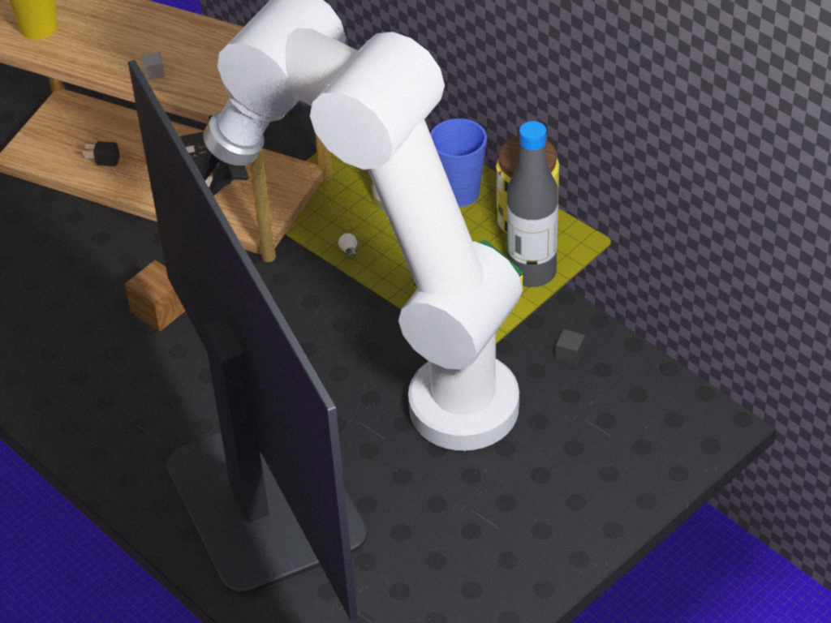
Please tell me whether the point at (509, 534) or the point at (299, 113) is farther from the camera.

point at (299, 113)

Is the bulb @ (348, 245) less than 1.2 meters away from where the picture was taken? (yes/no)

no

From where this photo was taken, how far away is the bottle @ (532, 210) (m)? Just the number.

2.38

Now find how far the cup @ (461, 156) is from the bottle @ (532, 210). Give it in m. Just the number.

0.16

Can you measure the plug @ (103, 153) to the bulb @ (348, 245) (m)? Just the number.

0.35

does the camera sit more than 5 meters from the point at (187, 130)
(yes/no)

no

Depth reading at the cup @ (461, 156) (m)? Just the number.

2.50

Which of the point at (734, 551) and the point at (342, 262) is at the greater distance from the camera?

point at (734, 551)

